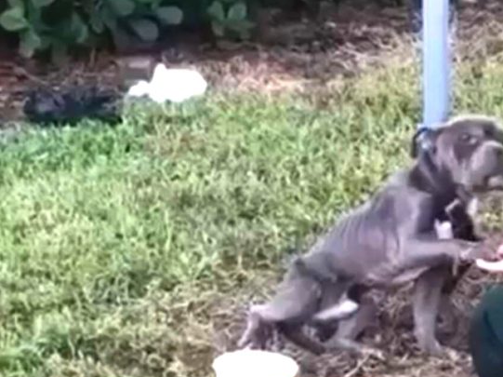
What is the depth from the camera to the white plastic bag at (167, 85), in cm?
766.8
